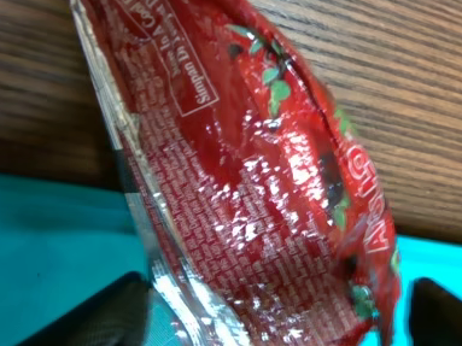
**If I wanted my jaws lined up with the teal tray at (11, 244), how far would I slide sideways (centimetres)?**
left by 7.0 cm

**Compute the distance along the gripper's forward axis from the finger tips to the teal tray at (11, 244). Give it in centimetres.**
approx. 1.1 cm

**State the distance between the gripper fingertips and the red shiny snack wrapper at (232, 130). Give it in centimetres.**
approx. 4.6 cm

